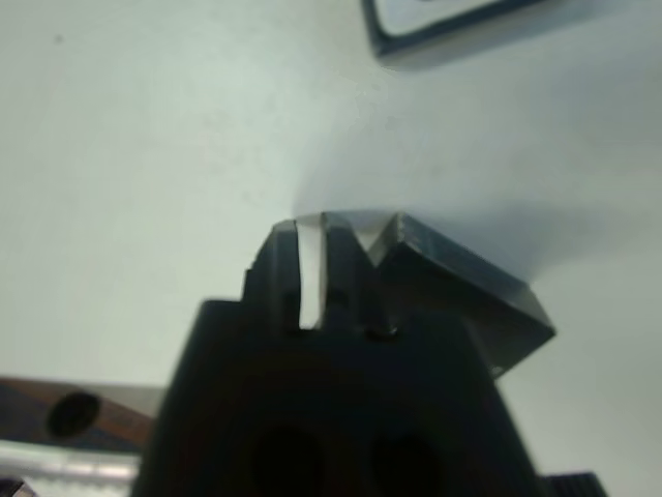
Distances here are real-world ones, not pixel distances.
Determine the distance from the spot at pixel [567, 275] to the spot at pixel [307, 68]. Roughly is fine. Say it as you would aloud.
Answer:
one hundred fourteen millimetres
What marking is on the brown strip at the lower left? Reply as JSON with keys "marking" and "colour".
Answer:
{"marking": "round spot", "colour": "black"}
Give the depth of the point near [470, 294] relative to the camera. Roughly is fine. Say it as you would aloud.
Answer:
ninety-six millimetres
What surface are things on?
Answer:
A plain, pale whitish surface
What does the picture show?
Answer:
A blurry close-up from above of a dark gripper beside a dark, rectangular block-like object on a pale surface, with part of a dark-edged white object at the top.
